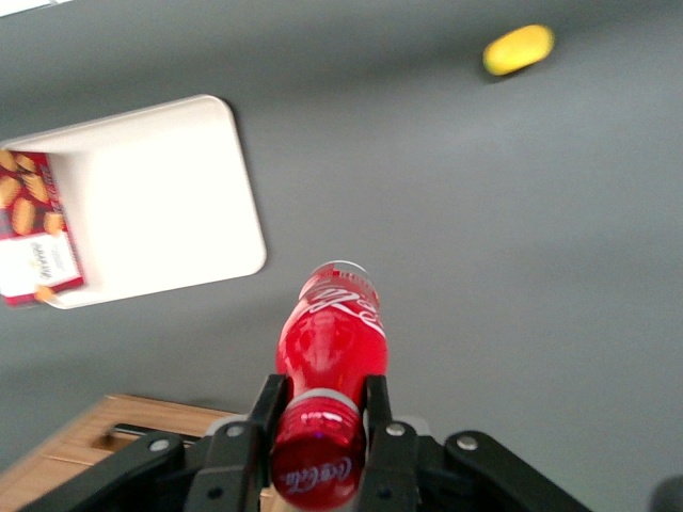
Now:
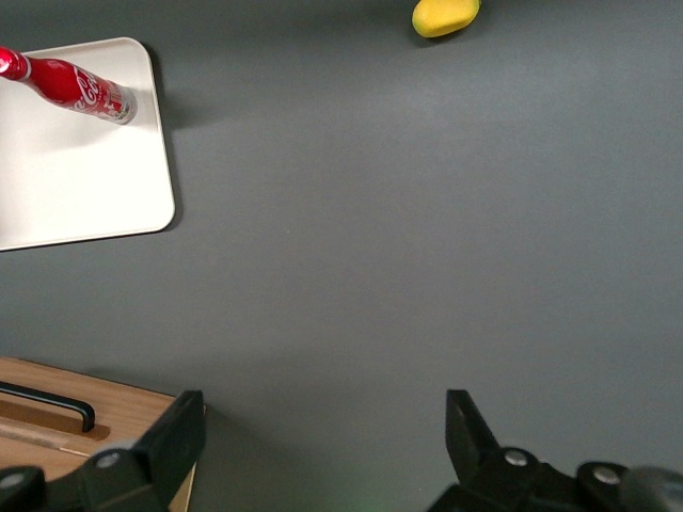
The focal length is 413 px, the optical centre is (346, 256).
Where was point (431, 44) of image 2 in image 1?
[500, 79]
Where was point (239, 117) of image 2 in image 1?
[320, 163]
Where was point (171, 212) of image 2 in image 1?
[263, 257]
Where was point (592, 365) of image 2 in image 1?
[661, 365]
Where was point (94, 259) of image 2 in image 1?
[192, 303]
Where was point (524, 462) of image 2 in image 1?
on the gripper
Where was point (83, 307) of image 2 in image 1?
[185, 346]
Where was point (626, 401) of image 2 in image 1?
out of view
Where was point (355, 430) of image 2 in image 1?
[443, 437]
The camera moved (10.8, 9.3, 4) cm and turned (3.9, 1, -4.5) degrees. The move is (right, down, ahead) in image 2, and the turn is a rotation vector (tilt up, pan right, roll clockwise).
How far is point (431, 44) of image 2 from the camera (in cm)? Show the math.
In image 1: (500, 79)
Lens distortion: small
Corrected for the turn = (500, 79) rotated by (-3.9, -1, 4.5) degrees = (500, 124)
Shift in y = 124 - 44 = 80 px
Pixels from centre = 124 - 256 = -132 px
Depth = (focal length · move down - pixels from centre · move ahead) / shift = (413 · 9.3 - (-132) · 4) / 80 = (3840.9 - (-528)) / 80 = 4368.9 / 80 = 54.6 cm
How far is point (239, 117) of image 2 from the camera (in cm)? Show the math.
In image 1: (320, 163)
Lens distortion: small
Corrected for the turn = (320, 163) rotated by (-3.9, -1, 4.5) degrees = (319, 190)
Shift in x = 319 - 239 = 80 px
Pixels from centre = 319 - 346 = -27 px
Depth = (focal length · move right - pixels from centre · move ahead) / shift = (413 · 10.8 - (-27) · 4) / 80 = (4460.4 - (-108)) / 80 = 4568.4 / 80 = 57.1 cm
